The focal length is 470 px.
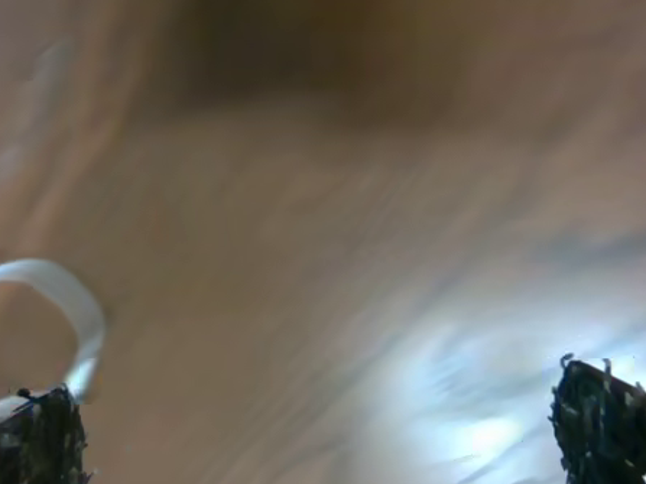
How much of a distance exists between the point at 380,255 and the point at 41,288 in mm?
182

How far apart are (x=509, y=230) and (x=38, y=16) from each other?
0.23m

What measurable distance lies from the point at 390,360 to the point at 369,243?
0.05 meters

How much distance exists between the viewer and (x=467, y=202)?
0.625 feet

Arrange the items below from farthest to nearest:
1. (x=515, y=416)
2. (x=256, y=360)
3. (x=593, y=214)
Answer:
(x=256, y=360) → (x=515, y=416) → (x=593, y=214)

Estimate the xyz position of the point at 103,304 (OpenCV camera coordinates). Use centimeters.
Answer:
(-11.4, 3.2, 23.8)

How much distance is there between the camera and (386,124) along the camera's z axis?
0.19m

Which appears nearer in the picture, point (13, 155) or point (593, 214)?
point (593, 214)

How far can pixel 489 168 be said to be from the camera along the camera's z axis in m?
0.19

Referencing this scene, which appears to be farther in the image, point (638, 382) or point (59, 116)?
point (59, 116)

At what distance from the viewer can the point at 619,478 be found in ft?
0.23

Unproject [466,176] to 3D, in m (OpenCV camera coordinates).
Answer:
(0.057, -0.026, 0.189)

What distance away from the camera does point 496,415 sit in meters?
0.20

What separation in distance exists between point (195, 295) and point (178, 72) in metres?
0.10

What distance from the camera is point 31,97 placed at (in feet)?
0.74

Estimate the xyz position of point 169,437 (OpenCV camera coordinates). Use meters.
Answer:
(-0.081, 0.103, 0.243)

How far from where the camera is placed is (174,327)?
0.23m

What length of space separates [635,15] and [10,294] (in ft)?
1.03

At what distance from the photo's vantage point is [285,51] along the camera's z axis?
0.641 feet

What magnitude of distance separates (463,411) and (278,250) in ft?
0.35

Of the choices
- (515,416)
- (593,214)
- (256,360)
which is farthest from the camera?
(256,360)

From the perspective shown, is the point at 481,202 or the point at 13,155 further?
the point at 13,155

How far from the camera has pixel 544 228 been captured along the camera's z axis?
186mm
